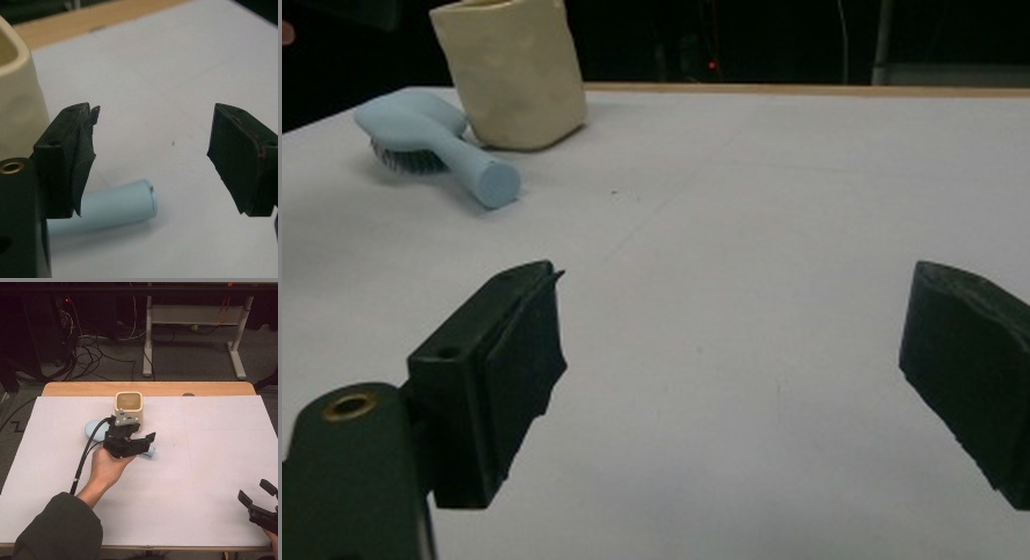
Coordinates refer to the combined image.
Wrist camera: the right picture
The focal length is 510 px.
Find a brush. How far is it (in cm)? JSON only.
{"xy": [428, 146], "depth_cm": 37.5}
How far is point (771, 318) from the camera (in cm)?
21.4
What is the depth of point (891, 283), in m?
0.222
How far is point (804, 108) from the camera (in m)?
0.420
